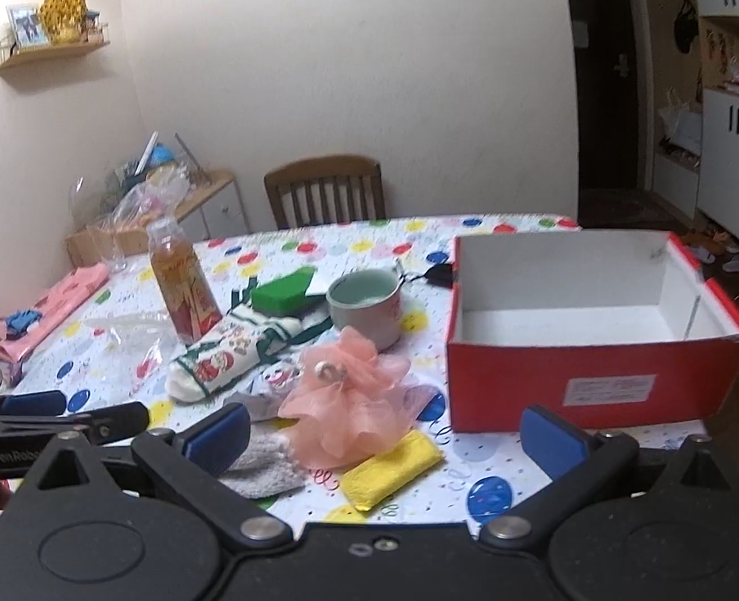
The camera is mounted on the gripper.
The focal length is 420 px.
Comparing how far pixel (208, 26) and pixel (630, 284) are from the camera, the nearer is pixel (630, 284).
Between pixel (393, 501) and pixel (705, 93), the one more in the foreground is pixel (393, 501).
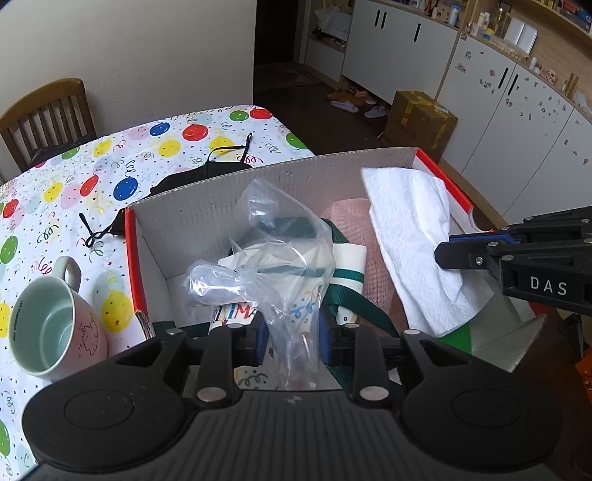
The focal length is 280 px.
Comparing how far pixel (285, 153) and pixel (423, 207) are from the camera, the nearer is pixel (423, 207).
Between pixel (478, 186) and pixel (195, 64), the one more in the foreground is pixel (195, 64).
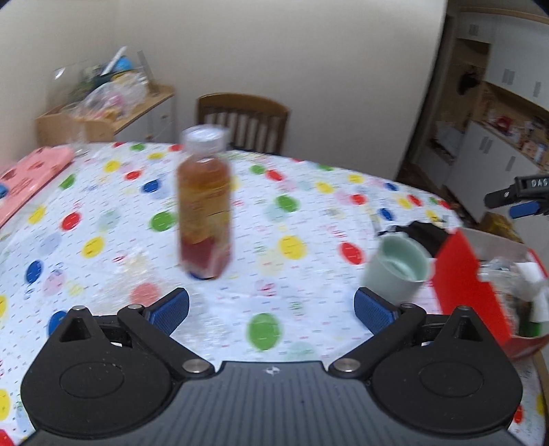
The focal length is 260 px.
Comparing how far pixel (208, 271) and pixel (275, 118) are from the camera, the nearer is pixel (208, 271).
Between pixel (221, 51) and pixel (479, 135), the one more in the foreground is pixel (221, 51).
